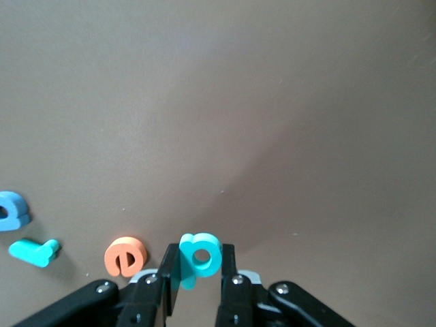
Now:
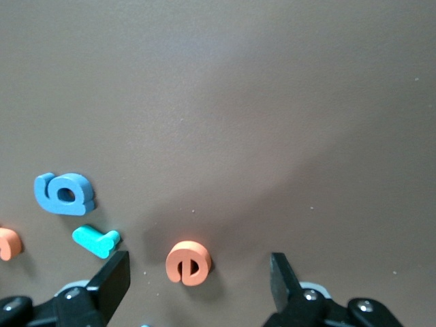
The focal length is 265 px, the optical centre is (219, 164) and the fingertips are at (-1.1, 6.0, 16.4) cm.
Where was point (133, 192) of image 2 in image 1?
[66, 200]
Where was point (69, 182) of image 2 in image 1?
[1, 200]
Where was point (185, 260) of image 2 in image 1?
[121, 254]
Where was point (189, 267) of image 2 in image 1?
[126, 259]
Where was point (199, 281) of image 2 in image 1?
[136, 271]
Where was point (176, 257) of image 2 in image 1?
[113, 252]
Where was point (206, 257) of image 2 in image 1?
[140, 248]
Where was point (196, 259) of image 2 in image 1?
[131, 251]
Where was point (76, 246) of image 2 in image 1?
[14, 260]
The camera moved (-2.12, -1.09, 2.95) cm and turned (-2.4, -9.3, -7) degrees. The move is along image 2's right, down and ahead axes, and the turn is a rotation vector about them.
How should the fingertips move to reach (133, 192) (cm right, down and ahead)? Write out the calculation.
In image 1: (66, 200)
Lens distortion: small
With the camera's turn undone = (66, 200) rotated by (2.4, 9.3, 7) degrees = (117, 172)
Disparity in y = 172 - 192 = -20 px
Pixels from centre = 172 - 164 = 8 px
Depth = (focal length × move down - pixels from centre × move ahead) / disparity = (265 × (-1.09) - 8 × 2.95) / (-20) = (-288.85 - 23.6) / (-20) = -312.45 / (-20) = 15.6 cm
Right of the camera = (x - centre x) × depth / focal length = (133 - 219) × 15.6 / 265 = -5.1 cm
Down from the camera = (y - centre y) × depth / focal length = (192 - 164) × 15.6 / 265 = 1.6 cm
From the fingertips = (right, down, depth) - fingertips = (-5.1, 1.6, 15.6) - (-1.1, 6.0, 16.4) = (-4.0, -4.4, -0.8) cm
If I closed now, would that point be between the fingertips? no
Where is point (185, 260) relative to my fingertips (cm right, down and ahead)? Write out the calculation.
In image 1: (121, 254)
Lens distortion: small
With the camera's turn undone = (121, 254) rotated by (2.4, 9.3, 7) degrees = (159, 229)
Disparity in y = 229 - 260 = -31 px
Pixels from centre = 229 - 164 = 65 px
Depth = (focal length × move down - pixels from centre × move ahead) / disparity = (265 × (-1.09) - 65 × 2.95) / (-31) = (-288.85 - 191.75) / (-31) = -480.6 / (-31) = 15.5 cm
Right of the camera = (x - centre x) × depth / focal length = (185 - 219) × 15.5 / 265 = -2.0 cm
Down from the camera = (y - centre y) × depth / focal length = (260 - 164) × 15.5 / 265 = 5.6 cm
From the fingertips = (right, down, depth) - fingertips = (-2.0, 5.6, 15.5) - (-1.1, 6.0, 16.4) = (-0.9, -0.4, -0.9) cm
If I closed now, would that point be between the fingertips? yes
